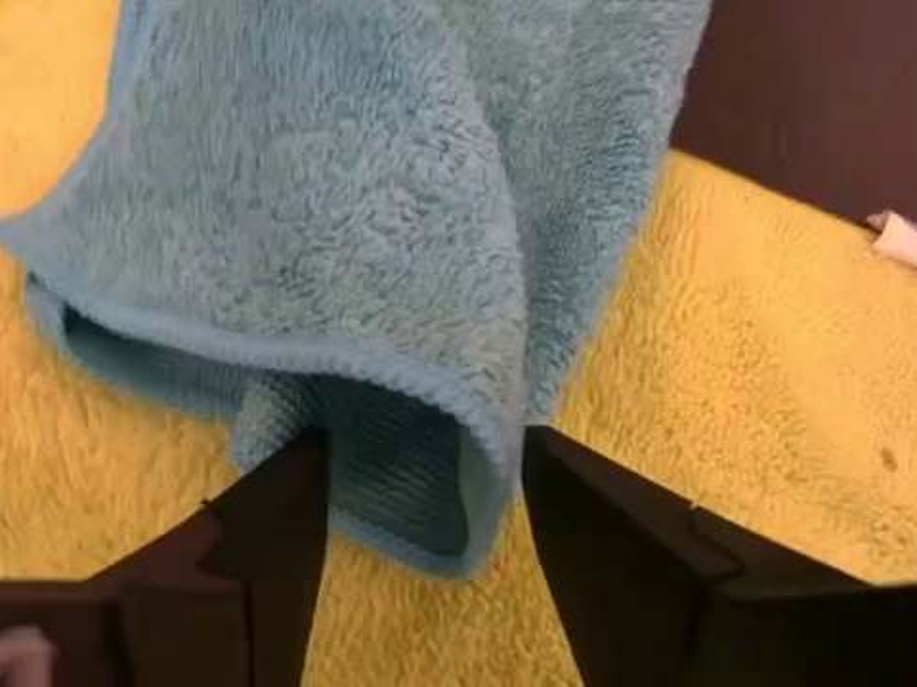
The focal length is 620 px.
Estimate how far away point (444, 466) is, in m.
0.114
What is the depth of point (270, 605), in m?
0.068
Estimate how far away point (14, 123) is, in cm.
14.5
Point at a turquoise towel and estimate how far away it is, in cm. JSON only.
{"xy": [321, 241], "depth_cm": 10.7}
